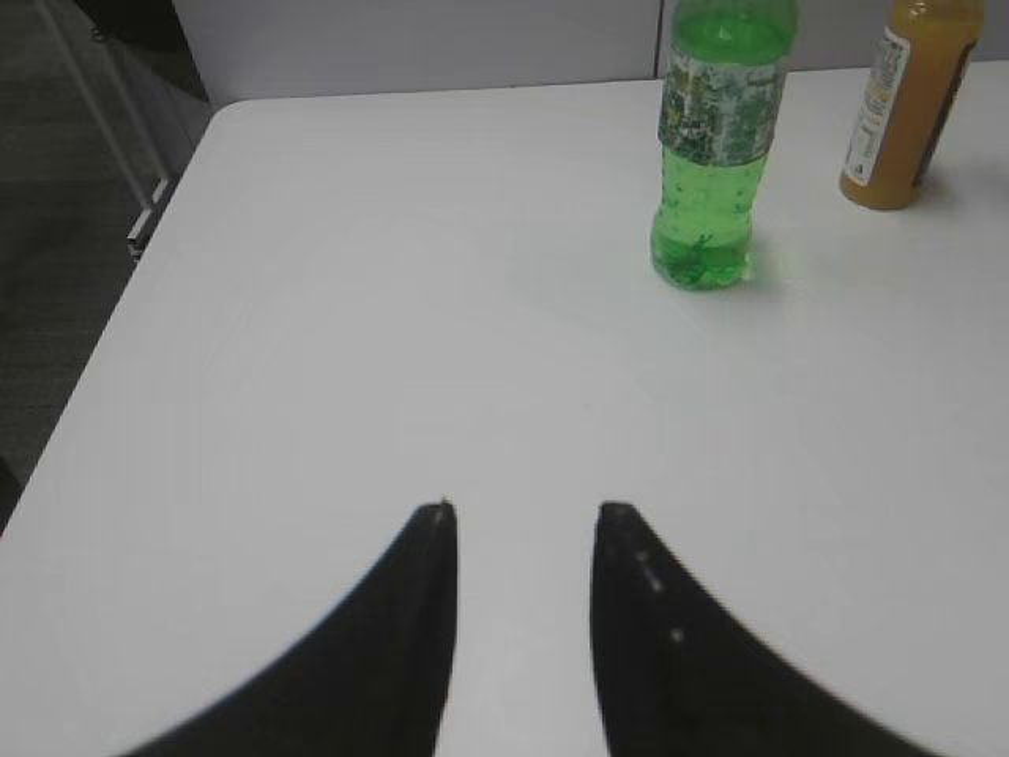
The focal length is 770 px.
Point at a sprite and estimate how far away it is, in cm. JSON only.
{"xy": [710, 158], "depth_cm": 40.5}
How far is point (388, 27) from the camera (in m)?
0.61
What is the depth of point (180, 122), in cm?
135.1
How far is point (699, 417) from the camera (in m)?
0.41
